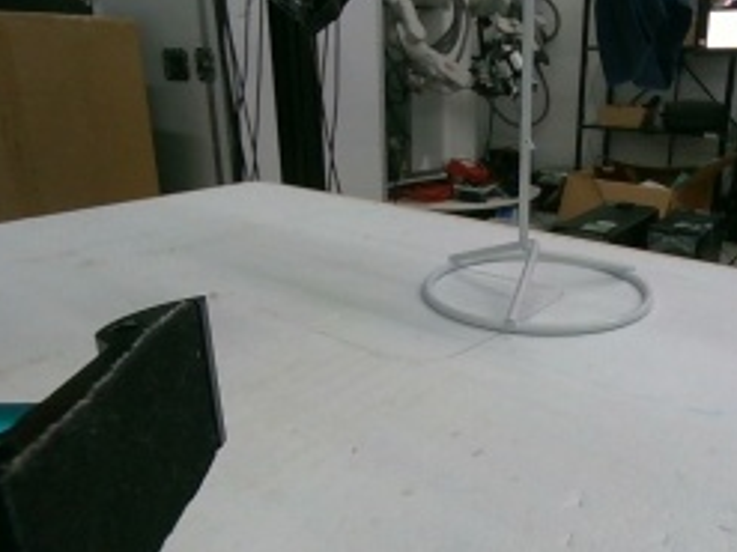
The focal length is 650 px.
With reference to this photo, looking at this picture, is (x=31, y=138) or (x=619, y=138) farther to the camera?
(x=619, y=138)

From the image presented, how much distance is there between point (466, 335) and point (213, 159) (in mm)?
2131

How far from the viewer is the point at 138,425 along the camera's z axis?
7.4 cm

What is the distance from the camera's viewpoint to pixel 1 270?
18.60 inches

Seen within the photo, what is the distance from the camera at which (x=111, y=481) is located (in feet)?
0.225

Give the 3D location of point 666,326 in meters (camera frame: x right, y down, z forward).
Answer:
(0.158, 0.027, 0.326)

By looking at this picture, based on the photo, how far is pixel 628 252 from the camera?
452 mm

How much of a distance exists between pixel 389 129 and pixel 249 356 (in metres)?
2.854

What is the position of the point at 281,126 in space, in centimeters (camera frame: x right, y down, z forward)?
(-19.1, -34.1, 153.6)

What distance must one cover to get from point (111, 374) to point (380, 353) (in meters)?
0.248

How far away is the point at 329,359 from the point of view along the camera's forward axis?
313 mm

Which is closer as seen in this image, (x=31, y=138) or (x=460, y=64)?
(x=31, y=138)

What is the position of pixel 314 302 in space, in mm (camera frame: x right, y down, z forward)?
(-30, 16, 387)

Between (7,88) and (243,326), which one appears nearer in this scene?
(243,326)

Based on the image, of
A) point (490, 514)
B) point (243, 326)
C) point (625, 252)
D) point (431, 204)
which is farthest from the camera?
point (431, 204)

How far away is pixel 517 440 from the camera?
0.236 meters

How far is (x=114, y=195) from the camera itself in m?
2.030

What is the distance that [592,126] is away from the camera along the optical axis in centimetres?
310.3

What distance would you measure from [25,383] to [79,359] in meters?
0.026

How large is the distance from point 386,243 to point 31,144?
1.665 m

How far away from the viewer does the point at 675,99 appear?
3011mm

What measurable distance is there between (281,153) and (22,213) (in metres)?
0.805

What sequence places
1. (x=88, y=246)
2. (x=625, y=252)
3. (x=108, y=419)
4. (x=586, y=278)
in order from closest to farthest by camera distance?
(x=108, y=419) → (x=586, y=278) → (x=625, y=252) → (x=88, y=246)
